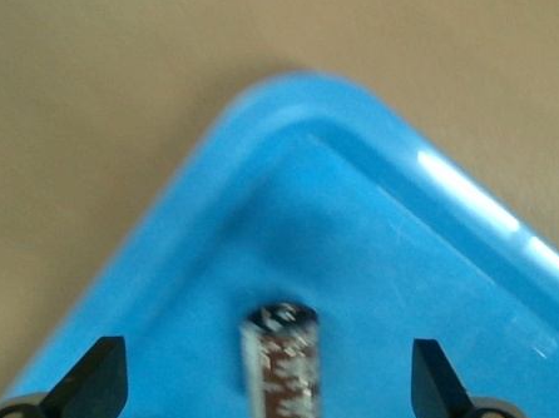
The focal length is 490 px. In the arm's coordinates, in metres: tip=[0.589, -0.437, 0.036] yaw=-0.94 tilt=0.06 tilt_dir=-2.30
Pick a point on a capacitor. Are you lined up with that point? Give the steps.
Capacitor: at (280, 332)
Going straight down, the gripper lands at: (271, 342)
Error right in the picture ≈ 0.003 m
Error up in the picture ≈ 0.003 m
Picture right, in the arm's axes = (cos(yaw), sin(yaw)) = (cos(-0.94), sin(-0.94)) = (0.590, -0.808)
Picture up, in the arm's axes = (-sin(yaw), cos(yaw)) = (0.808, 0.590)
Move = error right * picture right + error up * picture up = 0.003 * (0.590, -0.808) + 0.003 * (0.808, 0.590) = (0.004, -0.001) m
New position = tip + move = (0.589, -0.437) + (0.004, -0.001) = (0.593, -0.438) m
Distance to move = sqrt(0.004^2 + (-0.001)^2) = 0.004 m
Lined up (within 0.02 m)? 0.004 < 0.02, so yes
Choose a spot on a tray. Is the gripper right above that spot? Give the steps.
Tray: at (311, 200)
Going straight down, the gripper lands at: (271, 342)
Error right in the picture ≈ 0.017 m
Error up in the picture ≈ 0.048 m
Picture right, in the arm's axes = (cos(yaw), sin(yaw)) = (cos(-0.94), sin(-0.94)) = (0.590, -0.808)
Picture up, in the arm's axes = (-sin(yaw), cos(yaw)) = (0.808, 0.590)
Move = error right * picture right + error up * picture up = 0.017 * (0.590, -0.808) + 0.048 * (0.808, 0.590) = (0.049, 0.015) m
New position = tip + move = (0.589, -0.437) + (0.049, 0.015) = (0.638, -0.422) m
Distance to move = sqrt(0.049^2 + 0.015^2) = 0.051 m
Lined up (within 0.02 m)? 0.051 >= 0.02, so no
